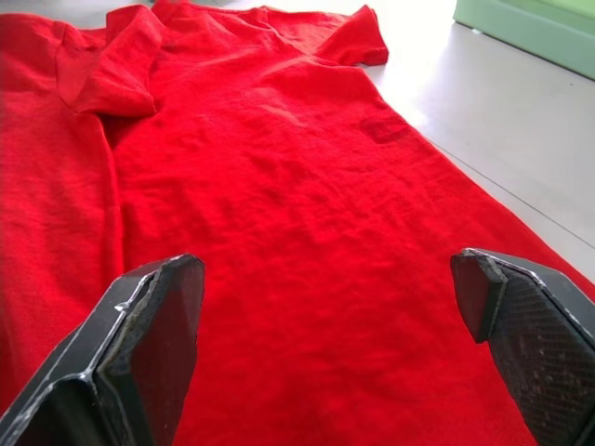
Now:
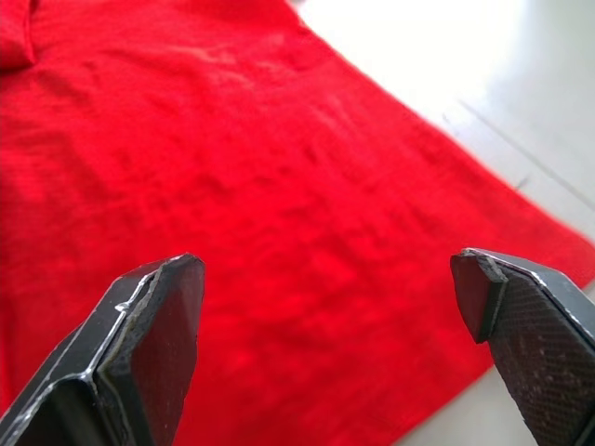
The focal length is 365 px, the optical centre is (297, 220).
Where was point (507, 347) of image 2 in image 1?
on the gripper
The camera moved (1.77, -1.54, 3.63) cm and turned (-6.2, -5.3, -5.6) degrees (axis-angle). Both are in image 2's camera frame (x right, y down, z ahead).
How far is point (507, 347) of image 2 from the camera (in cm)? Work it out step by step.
Same point in image 1: it moves with the camera, so can't triangulate
Depth by eye ≈ 7.9 cm
